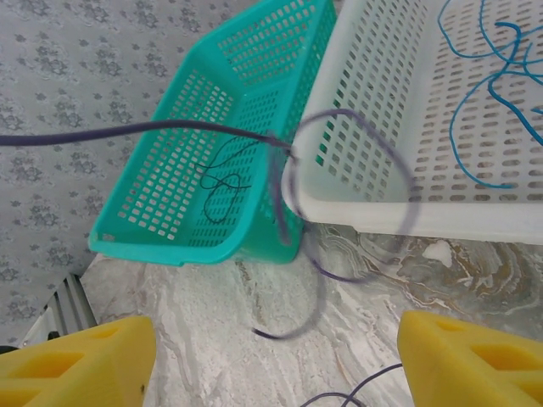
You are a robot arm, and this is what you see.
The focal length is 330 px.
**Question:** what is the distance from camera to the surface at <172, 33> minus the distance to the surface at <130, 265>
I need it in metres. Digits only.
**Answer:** 0.134

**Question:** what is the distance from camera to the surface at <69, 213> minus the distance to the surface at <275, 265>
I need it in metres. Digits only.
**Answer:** 0.282

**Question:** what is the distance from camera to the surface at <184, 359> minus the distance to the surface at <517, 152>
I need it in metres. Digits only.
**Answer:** 0.106

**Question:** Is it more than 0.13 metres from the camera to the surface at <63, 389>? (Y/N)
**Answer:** N

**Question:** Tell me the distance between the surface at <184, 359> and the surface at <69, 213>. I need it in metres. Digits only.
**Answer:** 0.420

